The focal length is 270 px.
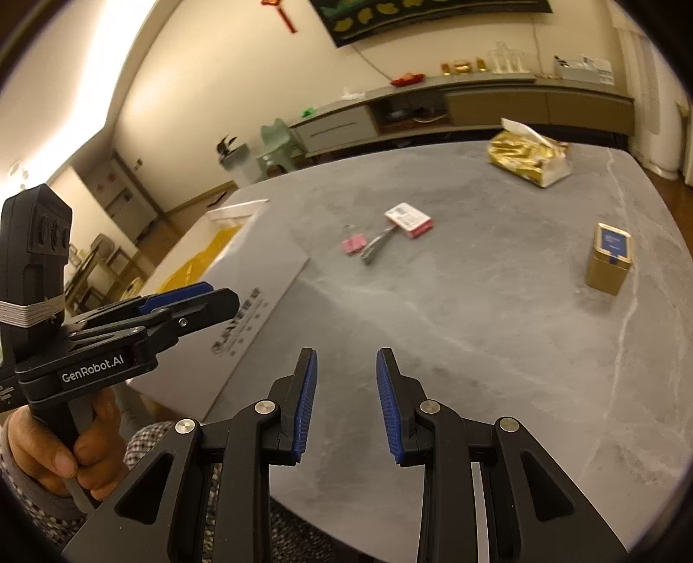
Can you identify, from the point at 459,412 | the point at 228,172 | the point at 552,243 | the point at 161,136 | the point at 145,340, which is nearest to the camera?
the point at 145,340

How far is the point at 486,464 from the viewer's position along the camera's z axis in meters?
0.06

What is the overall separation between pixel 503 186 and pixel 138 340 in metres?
0.46

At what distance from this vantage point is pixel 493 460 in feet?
0.20

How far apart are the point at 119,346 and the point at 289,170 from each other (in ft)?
7.36

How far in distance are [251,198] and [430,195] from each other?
60.8 centimetres

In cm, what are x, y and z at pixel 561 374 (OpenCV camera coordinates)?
(19.1, 7.6, 16.6)

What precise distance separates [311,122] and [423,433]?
1.96 meters

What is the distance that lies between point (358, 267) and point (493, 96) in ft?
4.42

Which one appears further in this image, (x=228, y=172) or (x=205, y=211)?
(x=205, y=211)

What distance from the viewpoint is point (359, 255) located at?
381mm

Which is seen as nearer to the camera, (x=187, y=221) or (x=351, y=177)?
(x=351, y=177)

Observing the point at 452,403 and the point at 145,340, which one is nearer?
the point at 145,340

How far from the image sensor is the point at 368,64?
1.35 metres

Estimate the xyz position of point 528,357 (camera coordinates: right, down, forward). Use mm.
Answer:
(167, 63, 193)

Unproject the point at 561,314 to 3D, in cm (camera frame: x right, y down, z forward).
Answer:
(21.6, 2.7, 19.7)

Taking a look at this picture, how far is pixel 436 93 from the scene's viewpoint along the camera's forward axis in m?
1.32

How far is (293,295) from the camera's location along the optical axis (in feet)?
1.27

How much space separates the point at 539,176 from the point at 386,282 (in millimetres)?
290

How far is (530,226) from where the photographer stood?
27.8 centimetres

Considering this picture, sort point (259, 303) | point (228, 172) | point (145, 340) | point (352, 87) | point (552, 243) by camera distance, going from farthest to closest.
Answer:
1. point (228, 172)
2. point (352, 87)
3. point (259, 303)
4. point (552, 243)
5. point (145, 340)

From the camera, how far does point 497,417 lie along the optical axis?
0.17m

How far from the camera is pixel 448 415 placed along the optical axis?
0.238 ft
